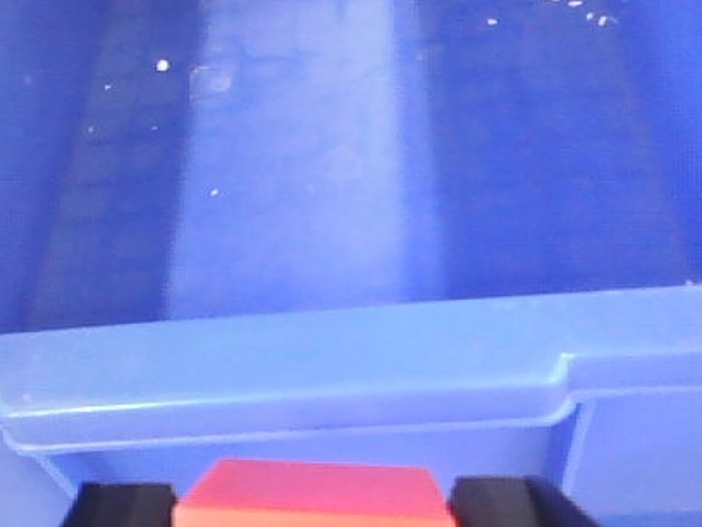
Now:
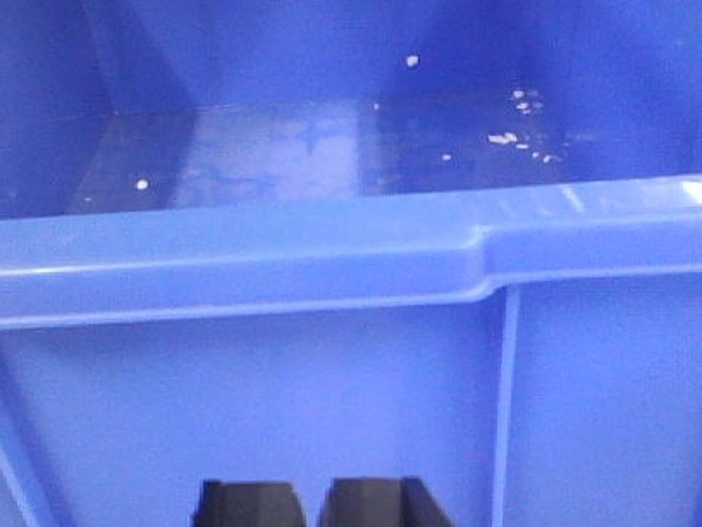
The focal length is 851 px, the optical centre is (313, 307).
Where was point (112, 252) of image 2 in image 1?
[185, 382]
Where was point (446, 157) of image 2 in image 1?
[492, 21]
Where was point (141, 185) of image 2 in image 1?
[163, 65]
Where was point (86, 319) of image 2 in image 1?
[164, 440]
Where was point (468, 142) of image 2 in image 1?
out of view
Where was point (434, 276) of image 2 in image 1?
[516, 403]
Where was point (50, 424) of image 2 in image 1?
[126, 474]
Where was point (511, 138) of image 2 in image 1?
out of view
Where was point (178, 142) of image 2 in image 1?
[196, 5]
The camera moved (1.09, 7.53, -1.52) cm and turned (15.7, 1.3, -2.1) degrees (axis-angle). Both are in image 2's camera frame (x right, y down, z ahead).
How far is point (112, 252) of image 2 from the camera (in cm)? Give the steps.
In image 1: (185, 382)
Lens distortion: small
Without the rotation = (185, 382) rotated by (-15.7, -1.3, 2.1) degrees = (149, 624)
Shift in y = 624 - 252 = 372 px
Pixels from centre = 624 - 307 = 317 px
Depth = (focal length · move down - pixels from centre · move ahead) / shift = (851 · 7.53 - 317 · (-1.52)) / 372 = (6408.03 - (-481.84)) / 372 = 6889.87 / 372 = 18.5 cm
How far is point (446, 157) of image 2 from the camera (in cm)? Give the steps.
In image 1: (492, 21)
Lens distortion: small
Without the rotation = (492, 21) rotated by (-15.7, -1.3, 2.1) degrees = (469, 271)
Shift in y = 271 - 157 = 114 px
Pixels from centre = 271 - 307 = -36 px
Depth = (focal length · move down - pixels from centre · move ahead) / shift = (851 · 7.53 - (-36) · (-1.52)) / 114 = (6408.03 - 54.72) / 114 = 6353.31 / 114 = 55.7 cm
